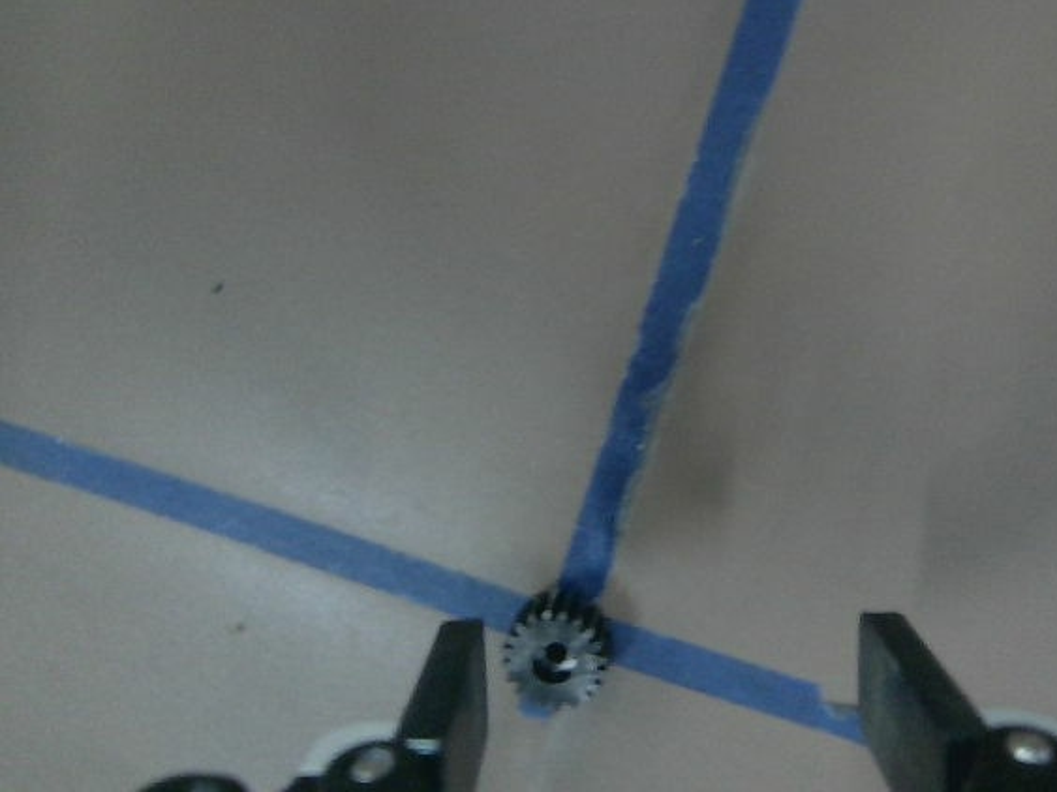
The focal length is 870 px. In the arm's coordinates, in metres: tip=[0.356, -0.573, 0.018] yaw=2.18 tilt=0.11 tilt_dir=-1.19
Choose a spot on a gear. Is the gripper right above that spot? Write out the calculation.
Gear: pixel (556, 646)
Spot straight below the gripper: (673, 604)
Gap right in the image ~ -0.025 m
Gap up in the image ~ -0.008 m
Image right, in the arm's axes = (cos(yaw), sin(yaw)) = (cos(2.18), sin(2.18)) = (-0.572, 0.820)
Image up, in the arm's axes = (-sin(yaw), cos(yaw)) = (-0.820, -0.572)
Move = gap right * image right + gap up * image up = -0.025 * (-0.572, 0.820) + (-0.008) * (-0.820, -0.572) = (0.021, -0.016) m
New position = tip + move = (0.356, -0.573) + (0.021, -0.016) = (0.377, -0.589) m
Length of the move = sqrt(0.021**2 + (-0.016)**2) = 0.026 m
Lined up (within 0.02 m)? 0.026 >= 0.02, so no
